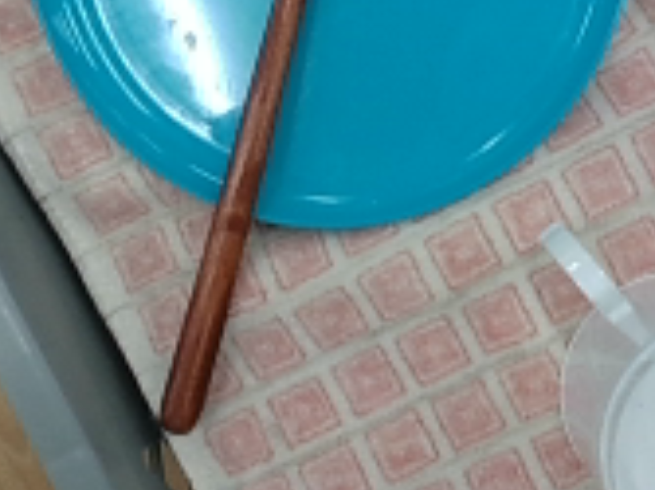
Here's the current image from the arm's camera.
The actual distance between the point at (41, 56) and the point at (17, 264) is close to 6.5 cm.
The distance of the point at (476, 92) from the point at (245, 221) is about 7.7 cm.
From the lens, the point at (41, 56) is about 37.1 cm away.
The estimated distance from the point at (613, 213) to the point at (625, 437) is 8.9 cm.
